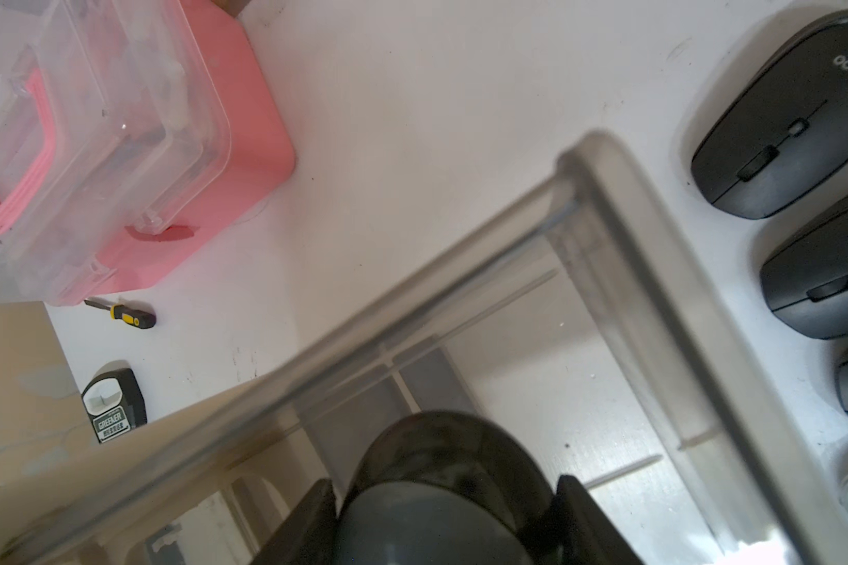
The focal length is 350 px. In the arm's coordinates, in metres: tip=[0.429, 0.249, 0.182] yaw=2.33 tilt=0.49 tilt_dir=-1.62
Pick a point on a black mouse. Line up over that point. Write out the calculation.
Black mouse: at (836, 82)
Where the gripper would land: (439, 503)
Offset right in the picture ~ 0.142 m
Offset up in the picture ~ 0.140 m
Picture right, in the arm's axes = (cos(yaw), sin(yaw)) = (cos(2.33), sin(2.33)) = (-0.688, 0.725)
Picture up, in the arm's axes = (-sin(yaw), cos(yaw)) = (-0.725, -0.688)
Move = offset right * picture right + offset up * picture up = 0.142 * (-0.688, 0.725) + 0.140 * (-0.725, -0.688) = (-0.199, 0.007) m
Goal = tip + move = (0.429, 0.249) + (-0.199, 0.007) = (0.230, 0.256) m
Distance to move = sqrt((-0.199)**2 + 0.007**2) = 0.199 m
Lined up before moving (within 0.02 m)? 0.199 >= 0.02, so no
